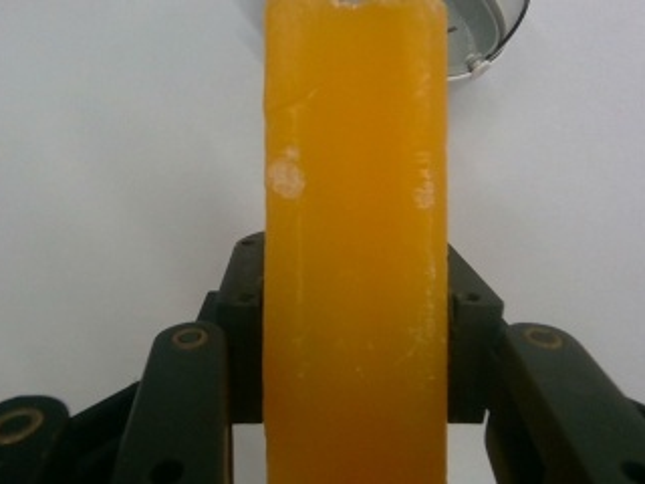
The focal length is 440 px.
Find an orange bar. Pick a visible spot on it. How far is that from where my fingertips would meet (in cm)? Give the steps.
Where the fingertips would meet: at (336, 267), depth ≈ 11.2 cm
Orange bar: at (353, 89), depth ≈ 7.2 cm
Ahead = object depth - fingertip depth = 7.2 - 11.2 = -4.0 cm
Right of the fingertips ≈ 0.0 cm
Down from the fingertips ≈ -3.1 cm
Straight-line distance = √(ahead² + right² + down²) = √((-4.0)² + 0.0² + (-3.1)²) = 5.1 cm
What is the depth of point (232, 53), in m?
0.240
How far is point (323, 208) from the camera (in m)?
0.072
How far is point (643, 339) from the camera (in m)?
0.222
